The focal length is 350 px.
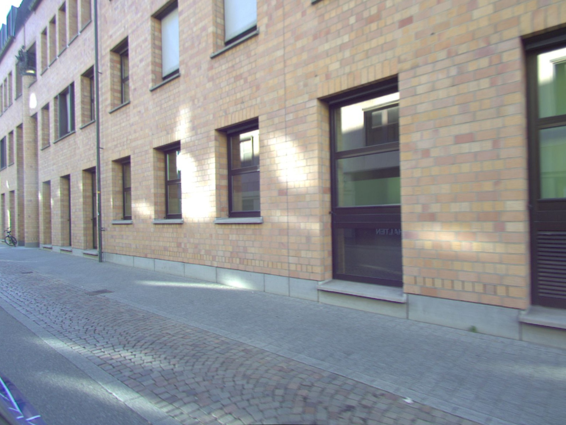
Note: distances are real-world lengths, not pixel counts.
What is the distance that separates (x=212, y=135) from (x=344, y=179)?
3374 millimetres

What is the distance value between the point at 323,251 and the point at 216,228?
2969 millimetres

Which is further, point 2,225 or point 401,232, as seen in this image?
point 2,225

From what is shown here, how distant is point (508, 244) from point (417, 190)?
1.28 m

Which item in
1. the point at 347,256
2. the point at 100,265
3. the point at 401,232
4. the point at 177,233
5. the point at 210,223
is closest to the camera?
the point at 401,232

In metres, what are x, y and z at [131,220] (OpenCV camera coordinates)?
(-4.73, 0.24, 11.04)

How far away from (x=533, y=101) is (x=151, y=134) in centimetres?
907

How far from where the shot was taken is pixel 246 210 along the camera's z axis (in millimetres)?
7988

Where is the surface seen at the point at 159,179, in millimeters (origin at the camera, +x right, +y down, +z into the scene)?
(-3629, -945, 10352)

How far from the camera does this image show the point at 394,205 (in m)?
5.50

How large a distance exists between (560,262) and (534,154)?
4.19 ft

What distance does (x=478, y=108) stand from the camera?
4400mm

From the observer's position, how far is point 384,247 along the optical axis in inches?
237

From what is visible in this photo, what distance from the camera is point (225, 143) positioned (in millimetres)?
8414

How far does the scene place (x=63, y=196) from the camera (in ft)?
54.1

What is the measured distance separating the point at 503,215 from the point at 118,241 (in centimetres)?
1118

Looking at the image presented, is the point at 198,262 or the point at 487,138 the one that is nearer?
the point at 487,138

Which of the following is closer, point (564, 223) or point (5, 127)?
point (564, 223)

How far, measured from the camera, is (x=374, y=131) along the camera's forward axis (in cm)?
763

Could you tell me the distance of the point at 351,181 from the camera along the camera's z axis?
647 centimetres

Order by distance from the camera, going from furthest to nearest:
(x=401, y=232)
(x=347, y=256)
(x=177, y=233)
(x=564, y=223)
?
(x=177, y=233) → (x=347, y=256) → (x=401, y=232) → (x=564, y=223)

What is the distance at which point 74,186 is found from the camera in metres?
14.8

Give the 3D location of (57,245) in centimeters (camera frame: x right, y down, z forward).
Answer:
(-1049, 150, 1649)
